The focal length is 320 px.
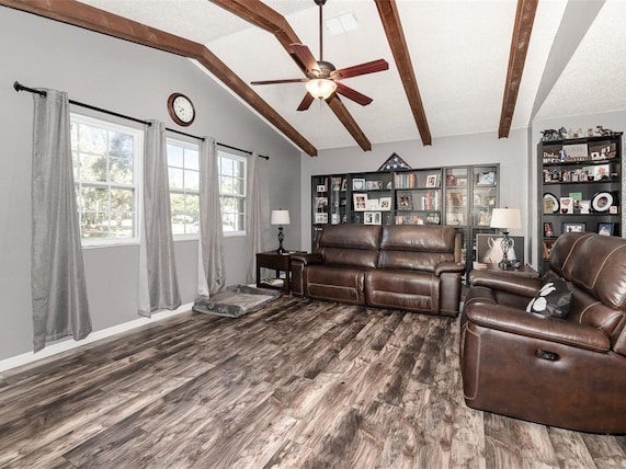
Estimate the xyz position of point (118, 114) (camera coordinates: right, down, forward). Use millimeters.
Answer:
(-1927, -1194, 3179)

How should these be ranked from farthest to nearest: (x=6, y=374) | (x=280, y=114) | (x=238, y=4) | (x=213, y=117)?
(x=280, y=114) → (x=213, y=117) → (x=238, y=4) → (x=6, y=374)

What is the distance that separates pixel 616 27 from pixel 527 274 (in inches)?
79.7

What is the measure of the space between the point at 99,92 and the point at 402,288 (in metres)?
3.76

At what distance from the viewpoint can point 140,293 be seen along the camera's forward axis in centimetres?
344

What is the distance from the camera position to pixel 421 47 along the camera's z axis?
3.59 meters

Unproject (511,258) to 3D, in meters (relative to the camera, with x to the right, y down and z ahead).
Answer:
(2.47, 0.29, 3.95)

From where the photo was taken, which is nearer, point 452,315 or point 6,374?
point 6,374

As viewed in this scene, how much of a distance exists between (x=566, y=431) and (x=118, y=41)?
4.69 meters

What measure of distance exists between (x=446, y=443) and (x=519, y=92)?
4.39 metres

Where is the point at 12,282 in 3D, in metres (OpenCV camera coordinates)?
(-2.34, 0.37, 2.50)

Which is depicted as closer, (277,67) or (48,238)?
(48,238)

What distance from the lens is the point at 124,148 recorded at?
11.0ft

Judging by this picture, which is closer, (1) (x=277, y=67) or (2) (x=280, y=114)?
(1) (x=277, y=67)

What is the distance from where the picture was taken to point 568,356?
63.5 inches

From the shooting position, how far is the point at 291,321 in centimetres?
351

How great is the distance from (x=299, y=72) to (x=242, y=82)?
87 centimetres

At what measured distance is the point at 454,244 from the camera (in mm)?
4126

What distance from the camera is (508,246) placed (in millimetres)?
3994

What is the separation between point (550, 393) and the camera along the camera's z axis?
1.66m

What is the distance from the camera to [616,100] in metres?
3.60

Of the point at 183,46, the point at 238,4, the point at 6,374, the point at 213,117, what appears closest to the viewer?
the point at 6,374

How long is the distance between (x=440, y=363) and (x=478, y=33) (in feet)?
10.8
